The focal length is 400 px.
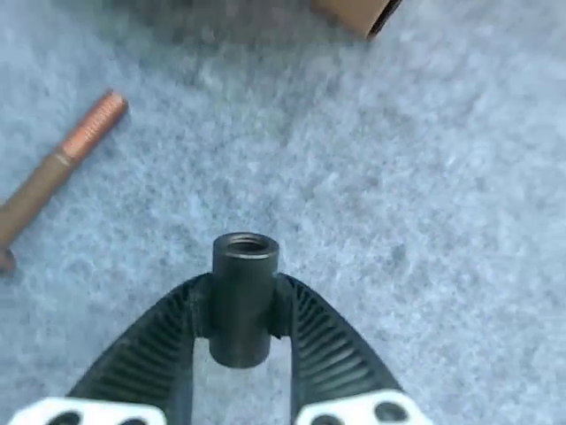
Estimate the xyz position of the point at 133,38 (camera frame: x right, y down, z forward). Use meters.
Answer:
(-0.057, -0.064, 0.147)

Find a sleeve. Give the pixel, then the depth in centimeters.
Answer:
(244, 257), 10.8 centimeters

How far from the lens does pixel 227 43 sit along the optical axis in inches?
5.95

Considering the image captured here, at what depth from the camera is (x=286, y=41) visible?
0.15 metres

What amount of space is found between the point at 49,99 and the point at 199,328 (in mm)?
99

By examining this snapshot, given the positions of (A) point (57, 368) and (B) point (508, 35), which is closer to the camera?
(A) point (57, 368)

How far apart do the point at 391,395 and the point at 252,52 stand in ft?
0.41

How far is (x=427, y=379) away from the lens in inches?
6.04

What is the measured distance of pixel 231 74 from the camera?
151 millimetres

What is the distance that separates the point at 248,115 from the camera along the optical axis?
151mm

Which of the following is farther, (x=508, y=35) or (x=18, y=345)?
(x=508, y=35)

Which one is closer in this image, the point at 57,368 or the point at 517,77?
the point at 57,368

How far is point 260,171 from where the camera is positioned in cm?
15.0

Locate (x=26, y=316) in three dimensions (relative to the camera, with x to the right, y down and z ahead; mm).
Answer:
(-91, 36, 138)

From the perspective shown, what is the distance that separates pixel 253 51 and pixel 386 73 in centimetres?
5.3

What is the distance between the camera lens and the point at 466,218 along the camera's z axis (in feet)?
0.52

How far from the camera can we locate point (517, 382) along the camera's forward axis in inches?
6.21

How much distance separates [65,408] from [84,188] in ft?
0.29
